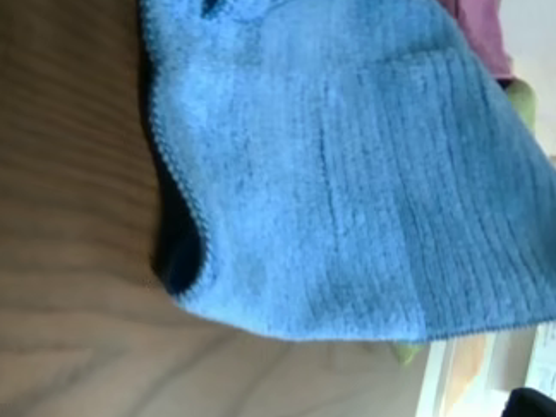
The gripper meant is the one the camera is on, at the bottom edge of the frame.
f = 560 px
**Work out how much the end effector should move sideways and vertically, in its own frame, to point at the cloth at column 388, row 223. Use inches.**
Go 3.0 in right and 2.1 in down.

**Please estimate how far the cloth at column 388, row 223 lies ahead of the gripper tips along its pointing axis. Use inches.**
About 7.1 in.

